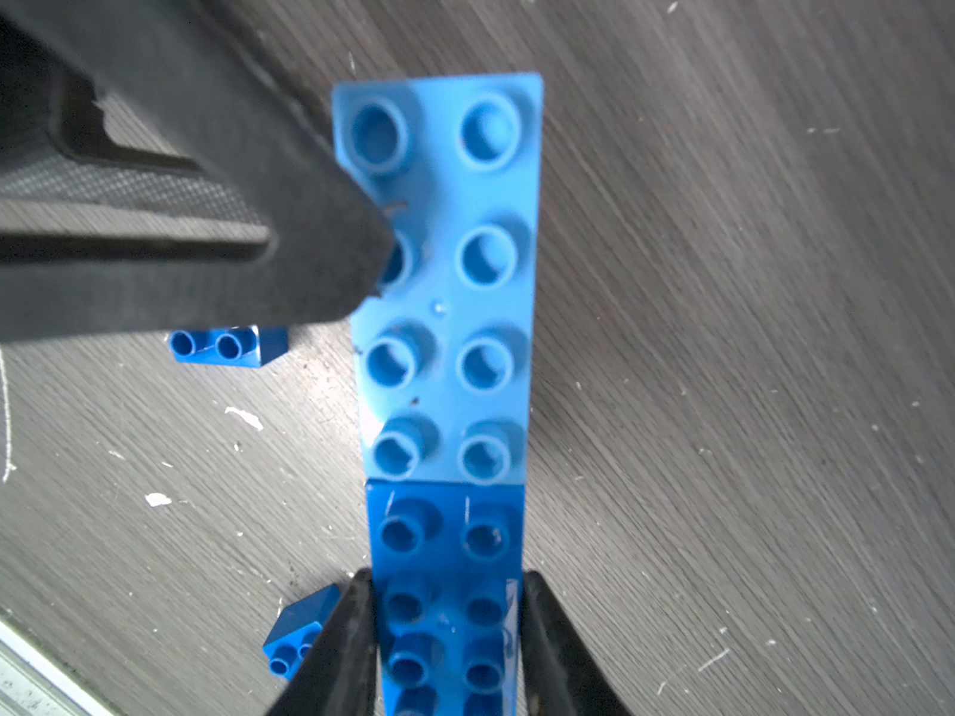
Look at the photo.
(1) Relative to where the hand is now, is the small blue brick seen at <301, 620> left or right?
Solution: Left.
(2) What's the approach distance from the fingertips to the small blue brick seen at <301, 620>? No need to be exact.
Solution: About 4 centimetres.
